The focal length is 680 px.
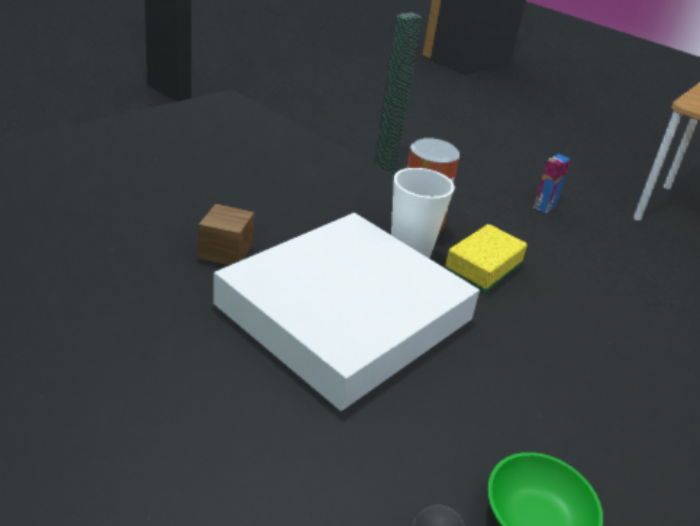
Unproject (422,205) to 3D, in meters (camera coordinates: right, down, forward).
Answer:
(0.088, -0.070, 0.809)

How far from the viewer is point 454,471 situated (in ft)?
2.022

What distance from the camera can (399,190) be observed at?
81.6 centimetres

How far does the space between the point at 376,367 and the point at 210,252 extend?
0.886 feet

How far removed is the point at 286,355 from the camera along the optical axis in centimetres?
69.5

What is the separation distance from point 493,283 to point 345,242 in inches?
7.68

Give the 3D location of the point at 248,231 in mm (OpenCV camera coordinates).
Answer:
(-122, -39, 832)

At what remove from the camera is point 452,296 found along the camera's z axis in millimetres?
752

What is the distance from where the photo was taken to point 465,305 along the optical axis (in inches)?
29.88

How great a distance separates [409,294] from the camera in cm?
74.5

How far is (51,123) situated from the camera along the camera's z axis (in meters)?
2.506

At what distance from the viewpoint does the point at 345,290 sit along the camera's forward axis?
73.9 centimetres

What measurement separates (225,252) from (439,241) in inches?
11.47

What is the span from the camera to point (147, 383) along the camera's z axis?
664mm

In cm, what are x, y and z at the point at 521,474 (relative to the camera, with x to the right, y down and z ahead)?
(15.2, 18.6, 60.6)

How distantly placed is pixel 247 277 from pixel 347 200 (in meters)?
0.287
